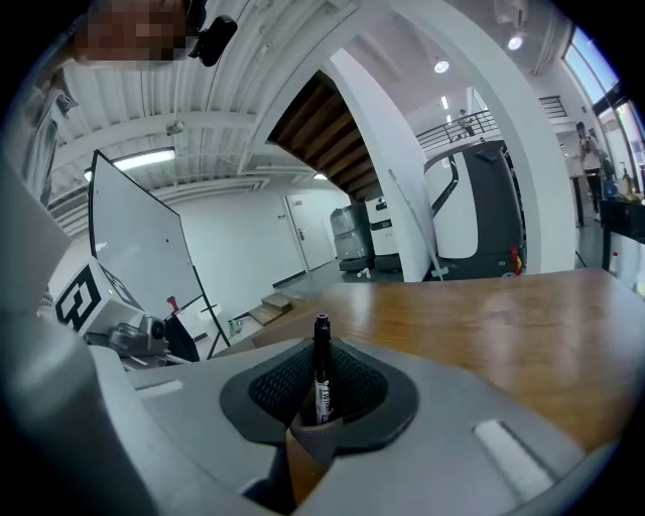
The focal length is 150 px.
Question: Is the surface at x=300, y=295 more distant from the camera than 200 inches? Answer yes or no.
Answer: no

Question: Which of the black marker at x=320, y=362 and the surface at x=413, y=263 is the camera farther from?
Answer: the surface at x=413, y=263

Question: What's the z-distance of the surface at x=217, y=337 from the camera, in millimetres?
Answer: 1276 millimetres

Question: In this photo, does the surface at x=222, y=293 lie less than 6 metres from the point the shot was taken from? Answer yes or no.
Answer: yes

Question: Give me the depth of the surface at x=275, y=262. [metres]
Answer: 3.05 metres

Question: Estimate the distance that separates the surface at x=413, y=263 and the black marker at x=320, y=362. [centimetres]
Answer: 110 centimetres

